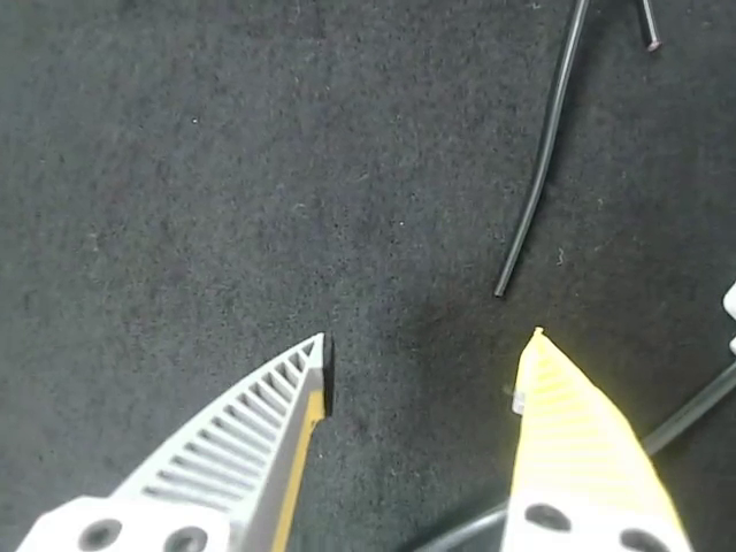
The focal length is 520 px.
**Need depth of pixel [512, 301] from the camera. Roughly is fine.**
About 15 centimeters.

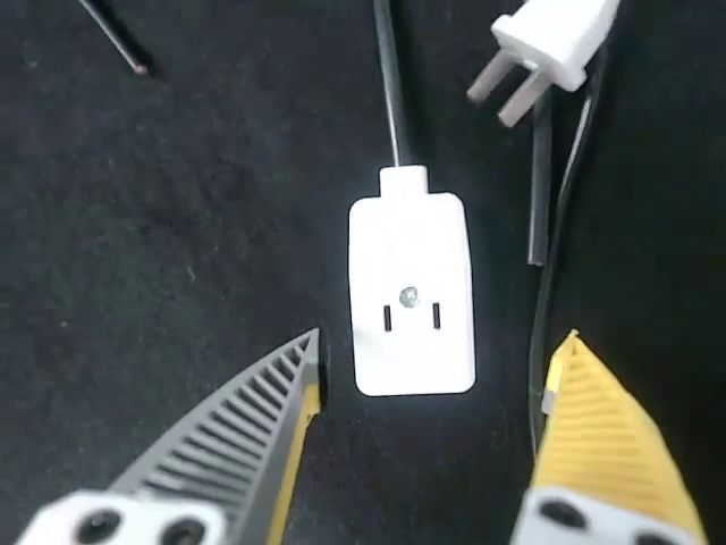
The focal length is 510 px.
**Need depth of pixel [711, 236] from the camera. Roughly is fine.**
About 14 centimeters.

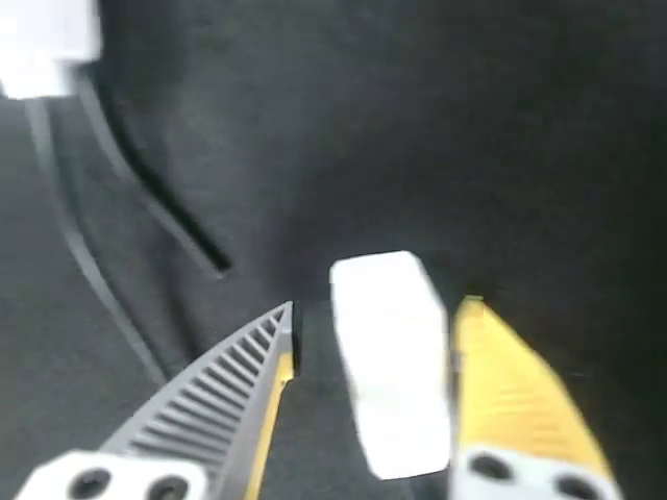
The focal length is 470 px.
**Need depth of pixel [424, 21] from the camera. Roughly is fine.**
About 11 centimeters.

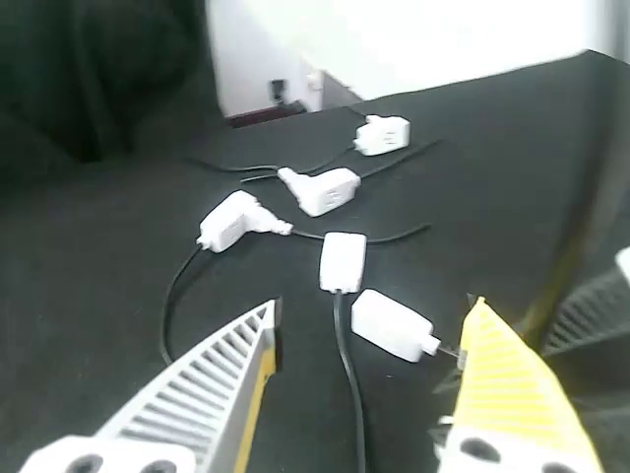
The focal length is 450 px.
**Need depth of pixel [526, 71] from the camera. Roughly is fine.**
About 58 centimeters.

